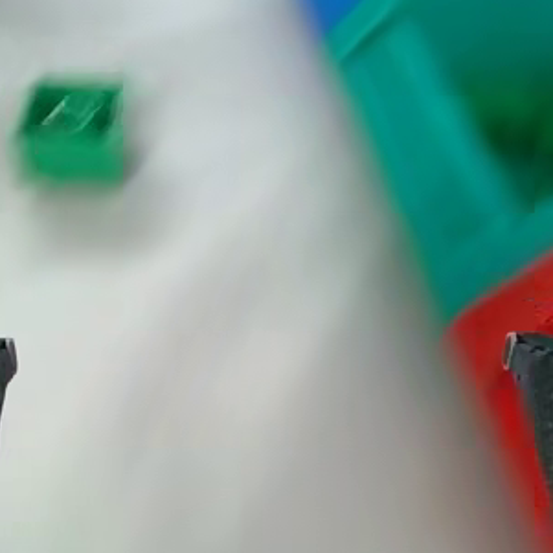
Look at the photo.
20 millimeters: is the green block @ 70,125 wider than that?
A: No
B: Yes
B
